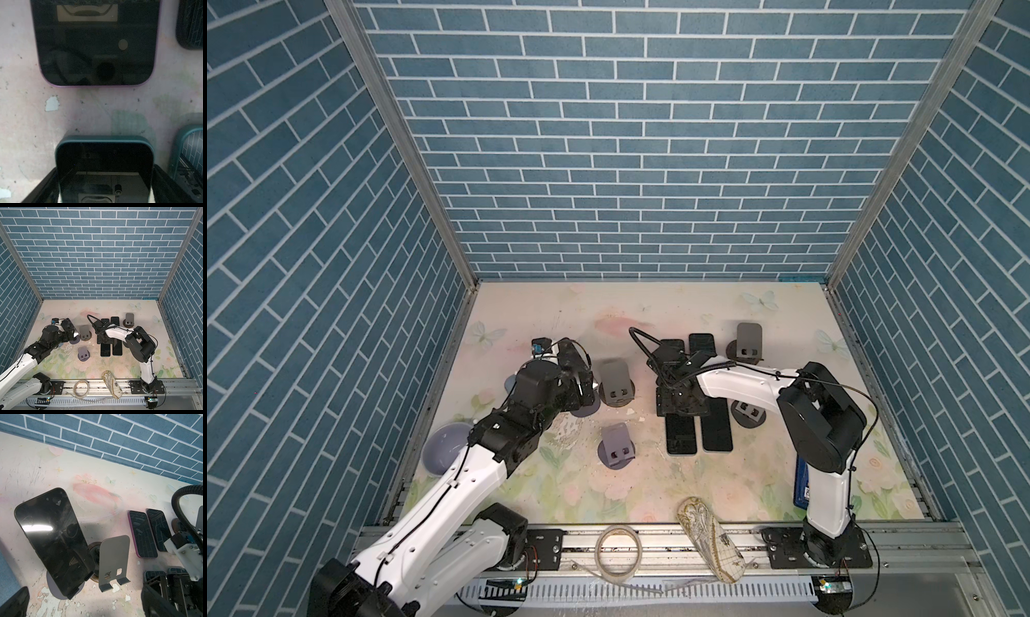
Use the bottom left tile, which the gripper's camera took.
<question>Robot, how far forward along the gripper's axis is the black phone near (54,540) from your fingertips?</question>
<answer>About 7.1 centimeters.</answer>
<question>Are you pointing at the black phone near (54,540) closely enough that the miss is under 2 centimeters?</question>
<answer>No.</answer>
